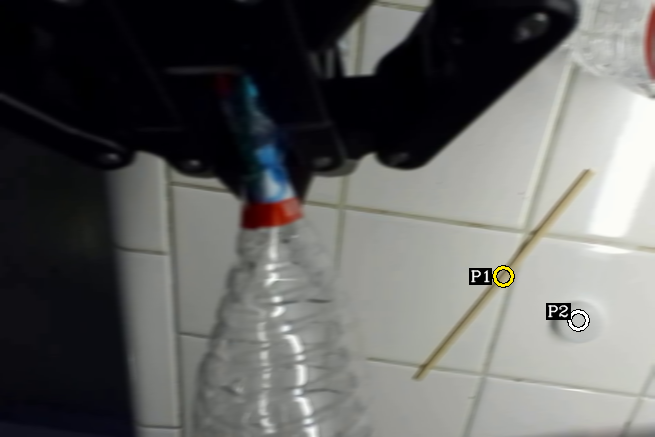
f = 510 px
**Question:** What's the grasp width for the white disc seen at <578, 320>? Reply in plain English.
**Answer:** 3.2 centimetres, roughly.

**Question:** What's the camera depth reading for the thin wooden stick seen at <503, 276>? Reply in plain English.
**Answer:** 32.9 centimetres from the camera.

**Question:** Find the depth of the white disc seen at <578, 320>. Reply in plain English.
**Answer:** That's 34.3 centimetres.

